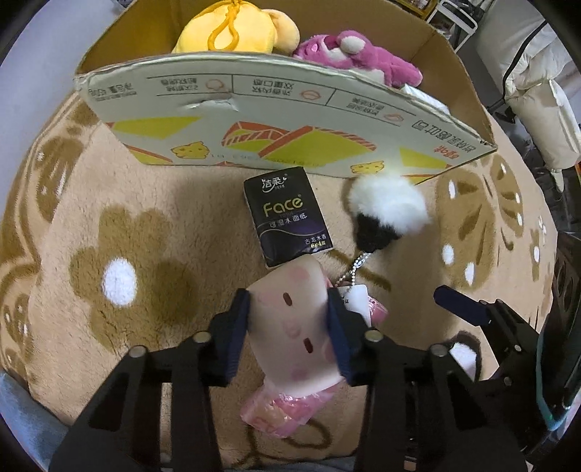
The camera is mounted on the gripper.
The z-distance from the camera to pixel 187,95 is 0.074 m.
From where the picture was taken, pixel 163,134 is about 0.104 m away.
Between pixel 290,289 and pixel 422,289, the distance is 0.146 m.
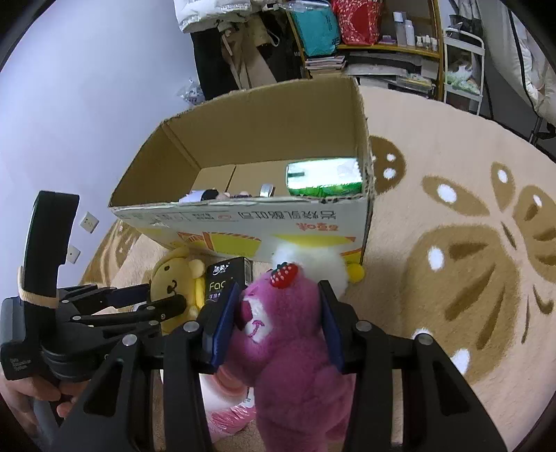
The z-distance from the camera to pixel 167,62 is 0.778 m.
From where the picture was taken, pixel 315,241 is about 0.144 m away.
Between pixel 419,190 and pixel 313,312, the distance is 0.190 m.
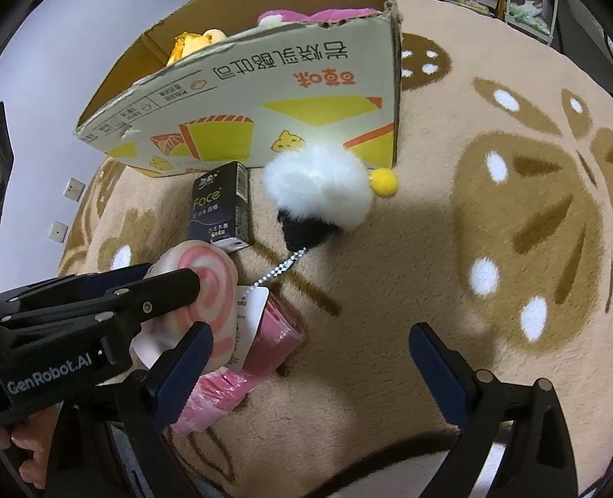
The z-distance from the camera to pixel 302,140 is 0.133 m.
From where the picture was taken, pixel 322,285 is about 0.145 m away.
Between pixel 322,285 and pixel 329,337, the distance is 0.031 m.
